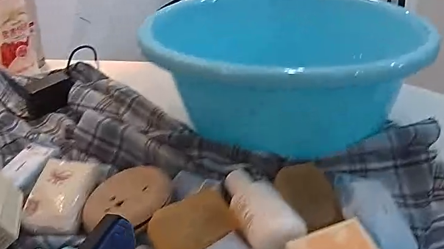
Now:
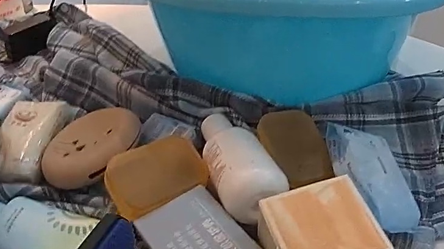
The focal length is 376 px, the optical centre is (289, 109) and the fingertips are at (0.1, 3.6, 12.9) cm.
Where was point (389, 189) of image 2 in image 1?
[390, 226]
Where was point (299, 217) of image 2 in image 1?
out of view
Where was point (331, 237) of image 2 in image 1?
out of view
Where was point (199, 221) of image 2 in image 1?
out of view
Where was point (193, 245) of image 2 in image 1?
out of view
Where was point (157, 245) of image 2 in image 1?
out of view
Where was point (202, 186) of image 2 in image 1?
[234, 233]
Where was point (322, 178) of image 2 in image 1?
[334, 222]
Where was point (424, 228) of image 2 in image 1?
out of view
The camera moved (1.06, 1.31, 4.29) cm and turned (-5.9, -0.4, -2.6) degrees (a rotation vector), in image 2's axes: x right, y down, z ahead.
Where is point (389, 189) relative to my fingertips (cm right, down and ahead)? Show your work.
Same point in image 1: (390, 226)
Lens distortion: too large to triangulate
Estimated depth ≈ 20.8 cm
Right of the camera ≈ 5.7 cm
Down from the camera ≈ 4.6 cm
Offset = (right, down, depth) - fingertips = (5.7, 4.6, 20.8) - (0.1, 3.6, 12.9) = (5.6, 1.0, 7.9) cm
Between the fingers? no
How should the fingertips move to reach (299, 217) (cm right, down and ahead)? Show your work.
Same point in image 1: out of view, so can't triangulate
Estimated depth ≈ 17.2 cm
Right of the camera ≈ 0.5 cm
Down from the camera ≈ 5.1 cm
Offset = (right, down, depth) - fingertips = (0.5, 5.1, 17.2) - (0.1, 3.6, 12.9) = (0.4, 1.5, 4.3) cm
Between the fingers? no
